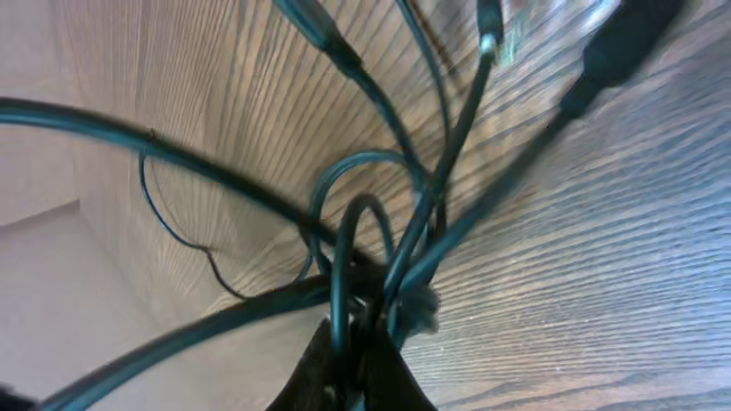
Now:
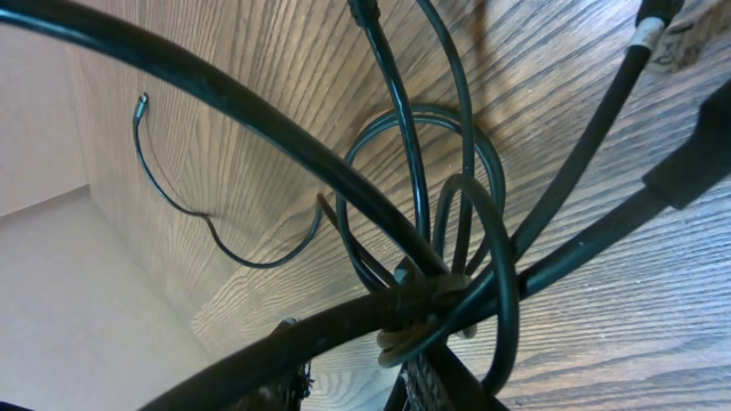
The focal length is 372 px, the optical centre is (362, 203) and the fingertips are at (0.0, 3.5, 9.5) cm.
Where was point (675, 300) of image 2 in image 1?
[617, 339]
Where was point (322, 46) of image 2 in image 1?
[309, 94]
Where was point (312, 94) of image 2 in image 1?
[299, 135]
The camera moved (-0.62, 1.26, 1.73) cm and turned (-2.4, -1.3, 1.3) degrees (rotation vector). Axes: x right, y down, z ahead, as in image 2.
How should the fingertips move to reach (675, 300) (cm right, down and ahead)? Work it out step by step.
Match in image 1: (617, 339)
Lens distortion: small
With the camera's turn undone = (617, 339) rotated by (2.4, 1.3, -1.3) degrees = (629, 318)
Disparity in x = 629 - 675 = -46 px
Pixels from centre = 629 - 362 = 267 px
Depth = (focal length × move right - pixels from centre × move ahead) / disparity = (372 × (-0.62) - 267 × 1.73) / (-46) = (-230.64 - 461.91) / (-46) = -692.55 / (-46) = 15.1 cm
Right of the camera ≈ 12.9 cm
Down from the camera ≈ 4.0 cm
Offset = (right, down, depth) - fingertips = (12.9, 4.0, 15.1) - (0.0, 3.5, 9.5) = (12.9, 0.5, 5.6) cm
Is that point where the fingertips would close? no
